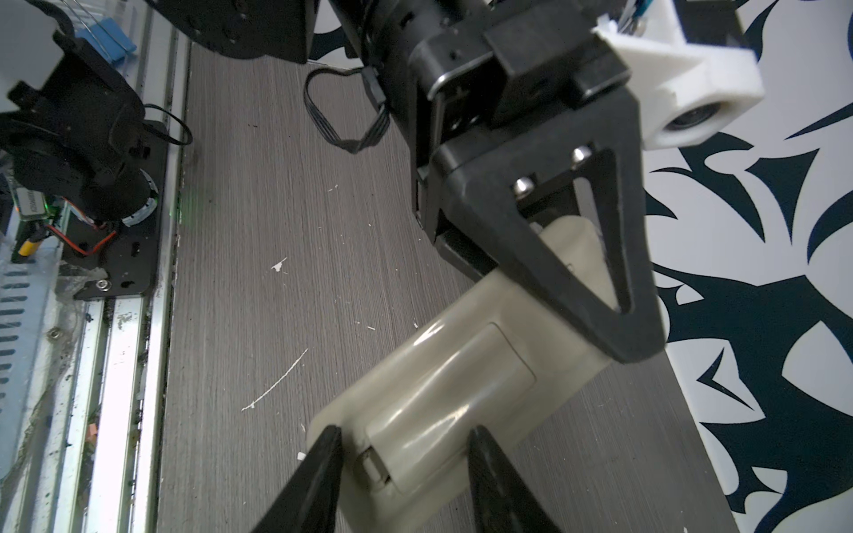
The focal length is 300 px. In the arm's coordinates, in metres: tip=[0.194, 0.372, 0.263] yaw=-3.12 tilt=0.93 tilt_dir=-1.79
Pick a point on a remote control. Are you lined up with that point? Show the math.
Remote control: at (443, 383)
Where the gripper would land if lowered vertically: (403, 440)
Gap right in the picture ≈ 0.011 m
Gap up in the picture ≈ 0.015 m
Picture right, in the arm's axes = (cos(yaw), sin(yaw)) = (cos(-3.12), sin(-3.12)) = (-1.000, -0.022)
Picture up, in the arm's axes = (-sin(yaw), cos(yaw)) = (0.022, -1.000)
Move = gap right × picture right + gap up × picture up = 0.011 × (-1.000, -0.022) + 0.015 × (0.022, -1.000) = (-0.011, -0.015) m
Target = tip + move = (0.194, 0.372) + (-0.011, -0.015) = (0.183, 0.357) m
Length of the move = √((-0.011)² + (-0.015)²) = 0.019 m
Lined up (within 0.02 m)? 0.019 < 0.02, so yes
